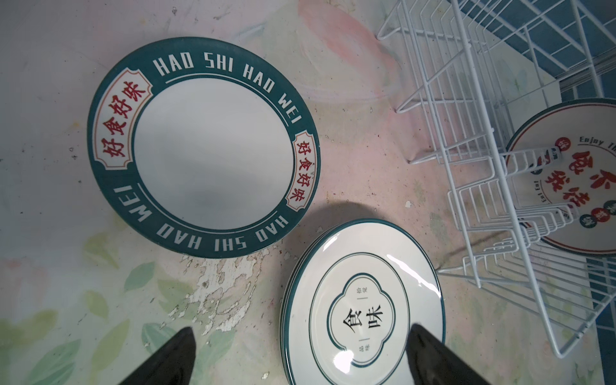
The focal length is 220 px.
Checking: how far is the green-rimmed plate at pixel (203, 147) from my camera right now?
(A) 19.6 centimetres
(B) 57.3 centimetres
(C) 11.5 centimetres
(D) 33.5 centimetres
(A)
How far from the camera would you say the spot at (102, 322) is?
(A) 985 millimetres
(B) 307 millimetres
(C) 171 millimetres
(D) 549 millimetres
(C)
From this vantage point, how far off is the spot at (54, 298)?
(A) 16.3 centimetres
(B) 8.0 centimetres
(A)
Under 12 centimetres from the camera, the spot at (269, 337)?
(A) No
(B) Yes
(A)
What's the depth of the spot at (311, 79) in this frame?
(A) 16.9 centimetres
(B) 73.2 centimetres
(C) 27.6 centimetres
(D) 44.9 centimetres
(C)
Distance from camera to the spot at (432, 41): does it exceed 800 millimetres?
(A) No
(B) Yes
(A)
